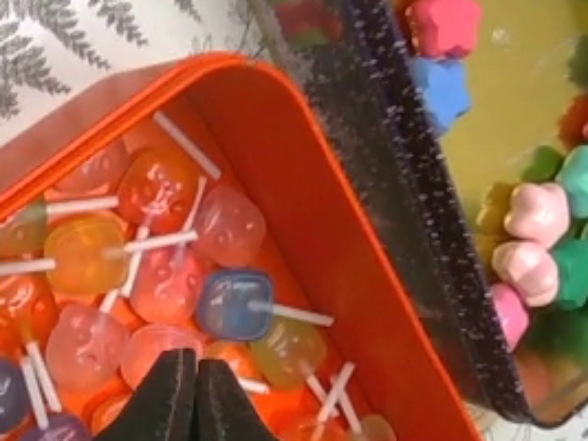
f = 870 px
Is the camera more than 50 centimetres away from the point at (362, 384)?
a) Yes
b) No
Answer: b
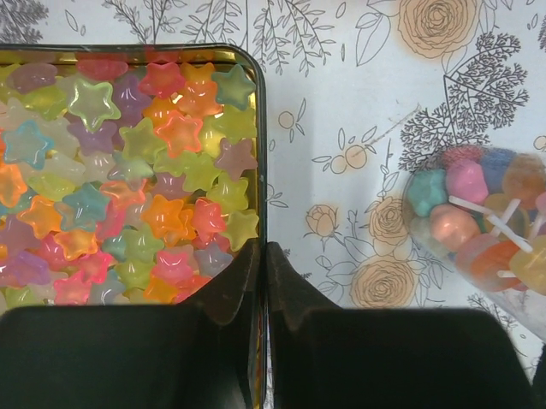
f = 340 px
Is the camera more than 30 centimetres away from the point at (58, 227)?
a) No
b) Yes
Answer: a
